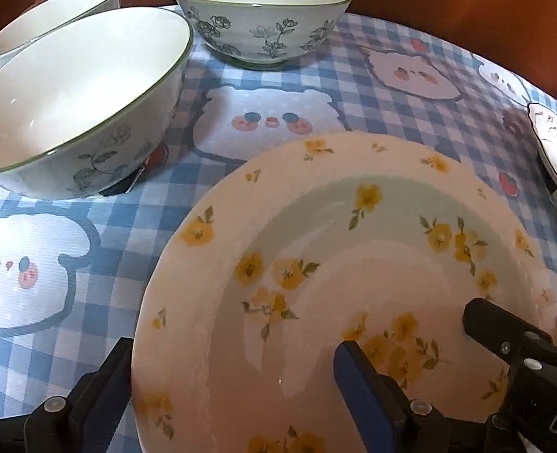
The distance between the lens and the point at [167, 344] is 4 inches.
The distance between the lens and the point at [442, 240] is 6 inches.
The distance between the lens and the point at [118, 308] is 5 inches.
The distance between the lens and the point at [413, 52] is 11 inches.
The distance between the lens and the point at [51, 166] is 3 inches.
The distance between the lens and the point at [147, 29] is 5 inches.
